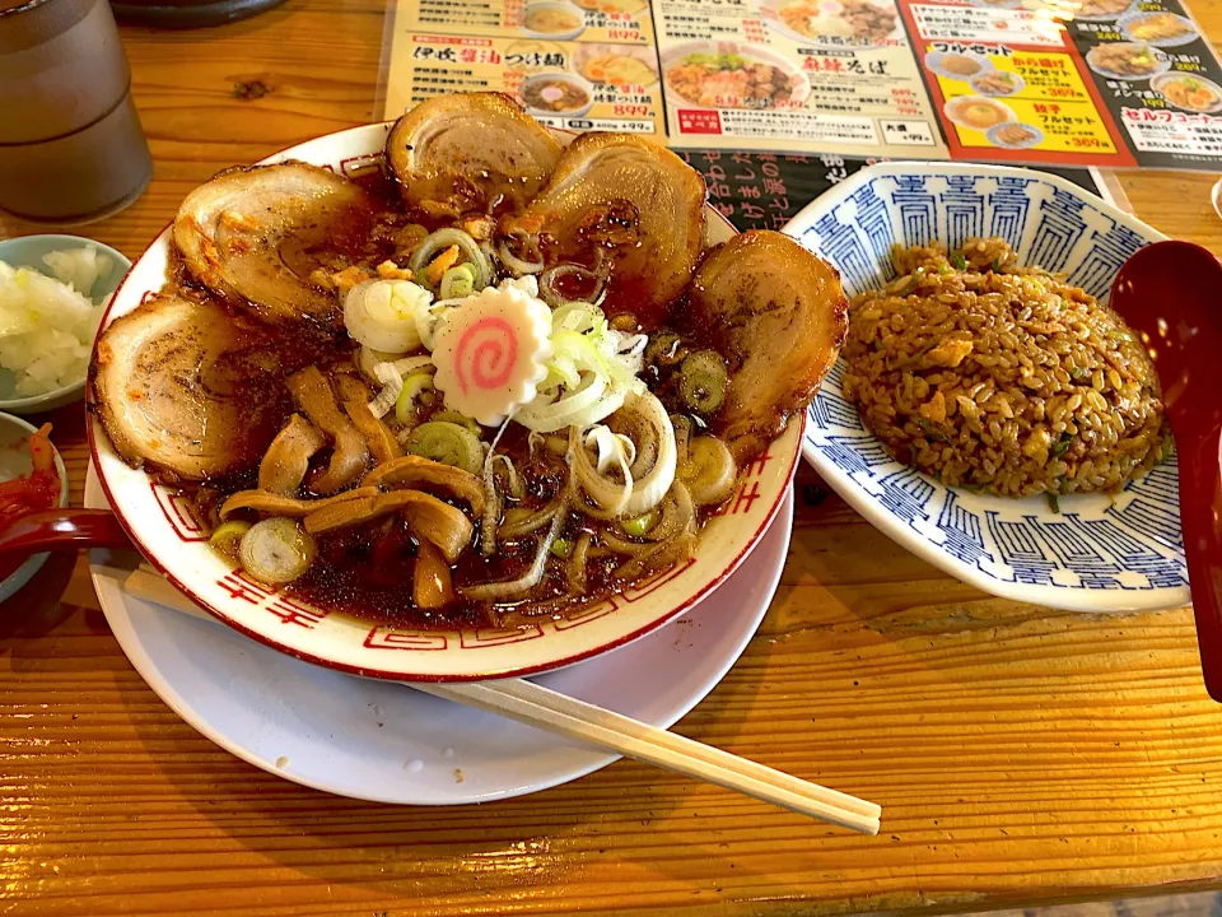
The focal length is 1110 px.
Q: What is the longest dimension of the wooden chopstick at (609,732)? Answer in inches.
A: around 8.0 in
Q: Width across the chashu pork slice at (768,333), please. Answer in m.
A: around 0.048 m
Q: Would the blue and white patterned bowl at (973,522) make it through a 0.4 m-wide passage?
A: yes
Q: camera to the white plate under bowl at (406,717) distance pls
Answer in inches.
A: around 11.8 in
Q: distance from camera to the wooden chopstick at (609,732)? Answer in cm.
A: around 28.7 cm
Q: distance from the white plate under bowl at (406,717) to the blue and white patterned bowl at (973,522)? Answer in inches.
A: around 7.6 in
